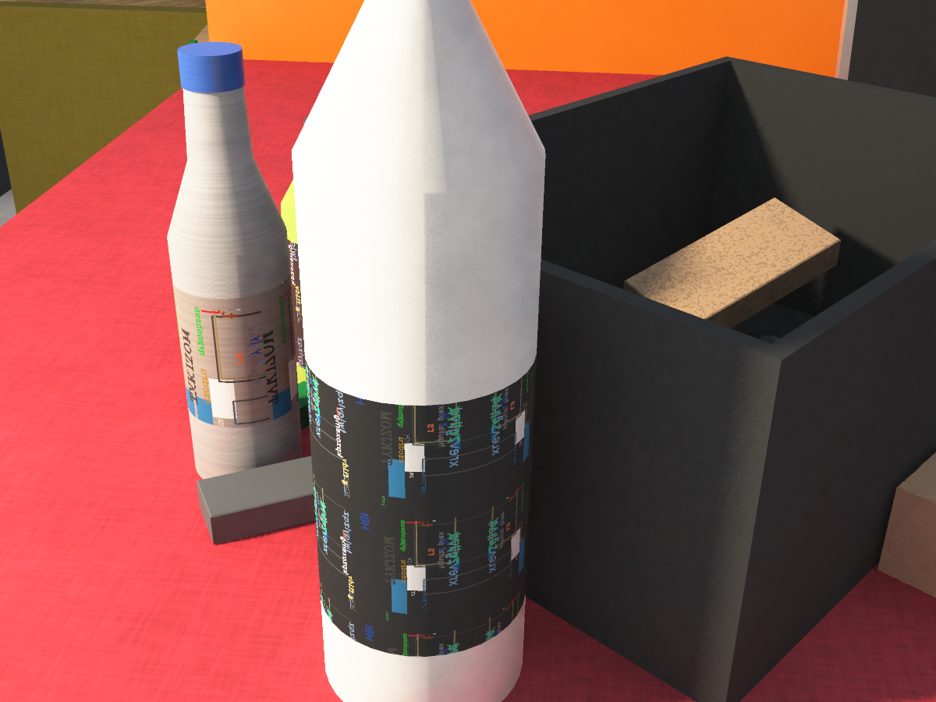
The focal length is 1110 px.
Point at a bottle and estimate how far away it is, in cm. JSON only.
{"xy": [231, 279], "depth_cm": 54.8}
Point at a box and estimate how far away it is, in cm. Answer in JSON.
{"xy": [741, 265], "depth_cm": 68.3}
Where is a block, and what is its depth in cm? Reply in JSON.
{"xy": [257, 500], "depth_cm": 56.6}
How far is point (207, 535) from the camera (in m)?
0.57
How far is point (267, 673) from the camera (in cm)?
48.4
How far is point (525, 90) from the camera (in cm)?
135.0
